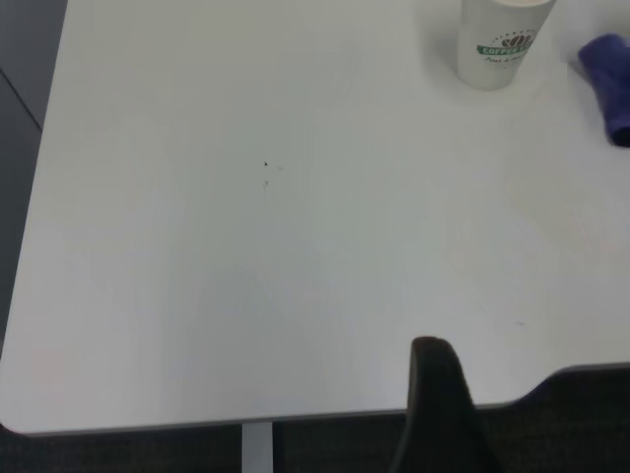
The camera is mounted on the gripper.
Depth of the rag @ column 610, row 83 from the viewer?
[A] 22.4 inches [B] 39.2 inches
[A] 22.4 inches
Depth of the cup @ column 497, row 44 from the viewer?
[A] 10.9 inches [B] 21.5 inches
[B] 21.5 inches
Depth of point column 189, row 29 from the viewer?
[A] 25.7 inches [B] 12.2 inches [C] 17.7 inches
[A] 25.7 inches
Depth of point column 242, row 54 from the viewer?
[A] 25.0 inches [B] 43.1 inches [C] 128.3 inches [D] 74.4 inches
[A] 25.0 inches
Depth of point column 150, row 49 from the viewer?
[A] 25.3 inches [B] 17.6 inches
[A] 25.3 inches
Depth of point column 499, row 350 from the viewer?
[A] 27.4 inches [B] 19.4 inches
[B] 19.4 inches
